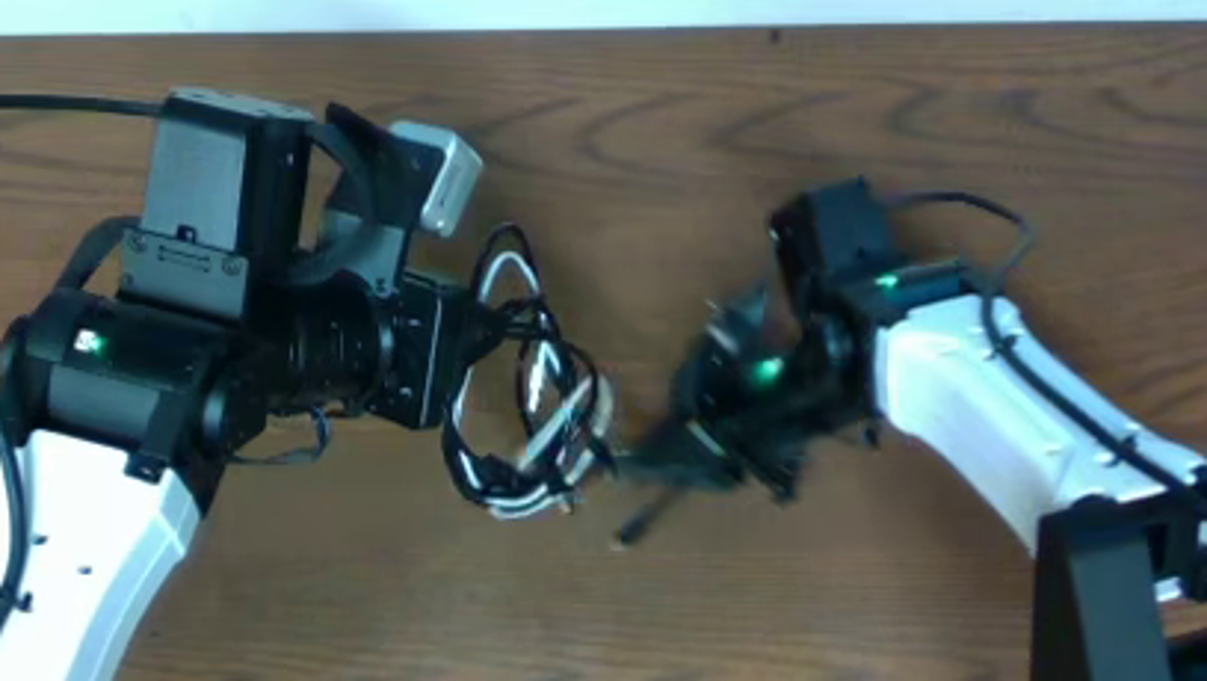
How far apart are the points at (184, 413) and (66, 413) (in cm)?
4.0
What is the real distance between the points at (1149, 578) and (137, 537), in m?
0.356
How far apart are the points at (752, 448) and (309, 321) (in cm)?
33.9
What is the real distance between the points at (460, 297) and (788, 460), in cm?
32.3
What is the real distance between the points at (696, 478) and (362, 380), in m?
0.309
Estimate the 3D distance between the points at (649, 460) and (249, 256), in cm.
41.1
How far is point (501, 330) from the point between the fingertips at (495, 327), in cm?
0.7
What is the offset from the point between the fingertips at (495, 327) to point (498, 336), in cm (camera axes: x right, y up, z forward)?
0.1, -0.6, -0.7
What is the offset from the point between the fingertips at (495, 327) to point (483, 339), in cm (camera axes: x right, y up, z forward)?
-0.6, -0.8, -1.4
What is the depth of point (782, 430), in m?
0.787
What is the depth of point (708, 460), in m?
0.817
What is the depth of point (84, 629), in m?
0.439
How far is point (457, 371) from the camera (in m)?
0.657
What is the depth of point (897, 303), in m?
0.659
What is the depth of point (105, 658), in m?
0.461
